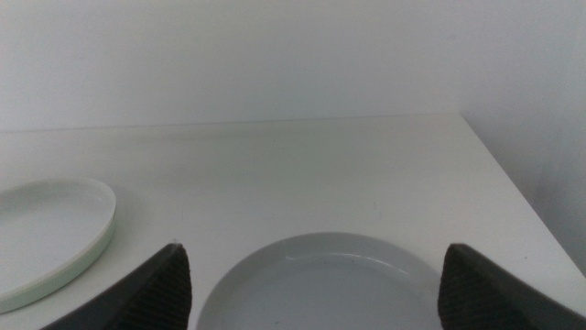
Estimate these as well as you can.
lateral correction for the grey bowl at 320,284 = Right.
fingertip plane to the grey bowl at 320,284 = 18.6 centimetres.
